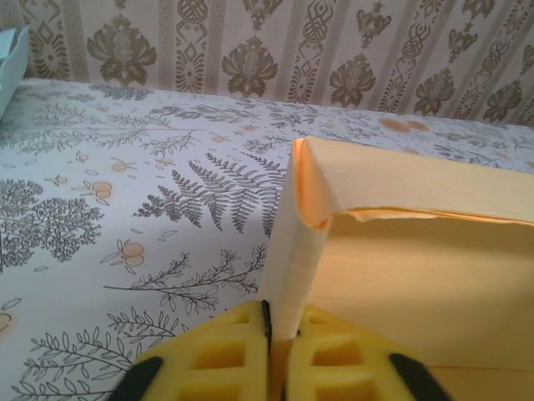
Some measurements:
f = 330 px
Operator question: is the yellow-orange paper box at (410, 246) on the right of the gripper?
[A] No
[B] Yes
B
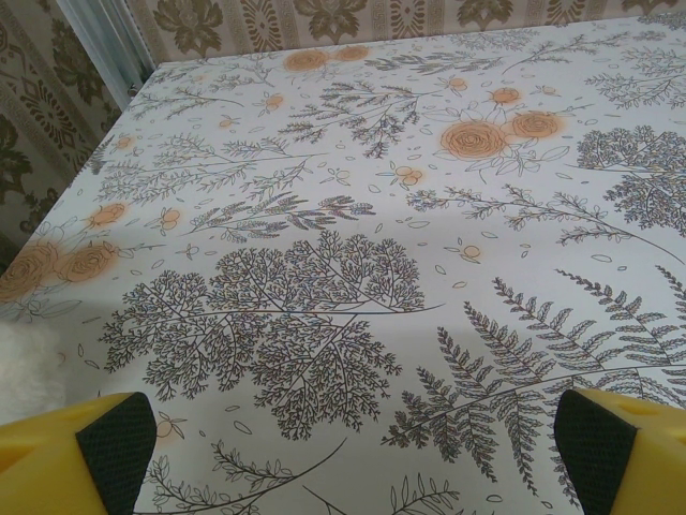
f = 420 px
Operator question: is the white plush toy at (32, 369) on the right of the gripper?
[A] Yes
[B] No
B
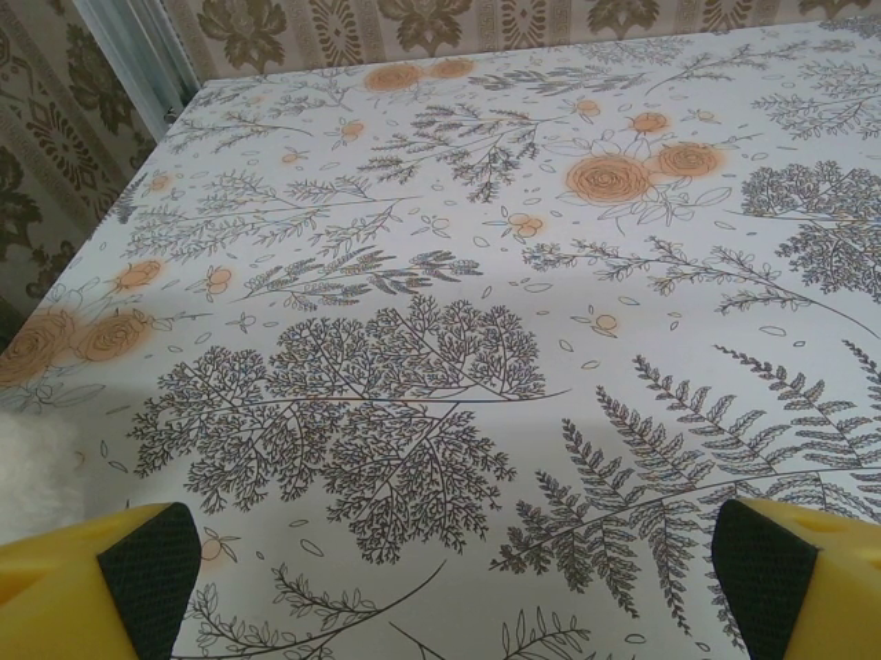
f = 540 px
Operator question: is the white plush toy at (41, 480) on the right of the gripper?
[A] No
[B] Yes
A
